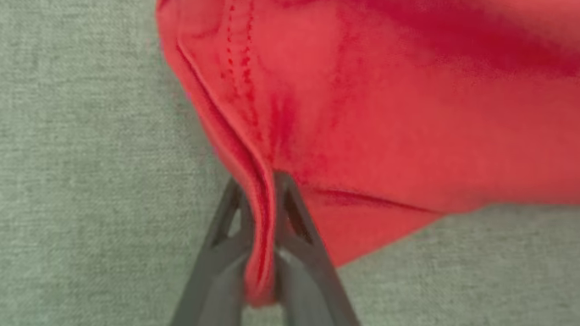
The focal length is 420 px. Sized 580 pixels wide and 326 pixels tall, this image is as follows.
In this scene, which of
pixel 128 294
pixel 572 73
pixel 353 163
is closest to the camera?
pixel 128 294

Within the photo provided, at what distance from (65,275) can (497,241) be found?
0.12m

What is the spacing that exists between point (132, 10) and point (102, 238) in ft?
0.22

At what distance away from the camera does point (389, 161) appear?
125 mm

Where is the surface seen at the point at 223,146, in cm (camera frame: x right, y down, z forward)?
(-1.7, -0.4, 10.2)

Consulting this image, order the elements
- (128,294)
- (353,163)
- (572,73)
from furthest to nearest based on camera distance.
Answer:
1. (572,73)
2. (353,163)
3. (128,294)

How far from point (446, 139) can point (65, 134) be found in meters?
0.11

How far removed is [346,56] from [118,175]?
76mm

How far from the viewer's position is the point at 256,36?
0.12m

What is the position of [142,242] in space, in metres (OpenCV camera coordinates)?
(-0.039, 0.021, 0.104)

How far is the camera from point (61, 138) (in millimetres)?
104

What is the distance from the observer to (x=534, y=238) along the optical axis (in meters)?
0.13

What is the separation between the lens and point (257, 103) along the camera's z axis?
0.366ft

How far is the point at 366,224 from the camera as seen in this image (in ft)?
0.40

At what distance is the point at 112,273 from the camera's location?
0.329 ft

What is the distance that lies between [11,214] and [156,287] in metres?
0.04

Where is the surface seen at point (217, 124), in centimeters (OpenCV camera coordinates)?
(-1.9, -1.0, 10.4)

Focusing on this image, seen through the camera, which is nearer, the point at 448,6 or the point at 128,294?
the point at 128,294

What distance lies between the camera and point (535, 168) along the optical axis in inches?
5.33

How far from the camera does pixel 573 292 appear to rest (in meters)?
0.13

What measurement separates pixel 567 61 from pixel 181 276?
13.8 centimetres

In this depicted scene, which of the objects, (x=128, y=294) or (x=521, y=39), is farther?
(x=521, y=39)
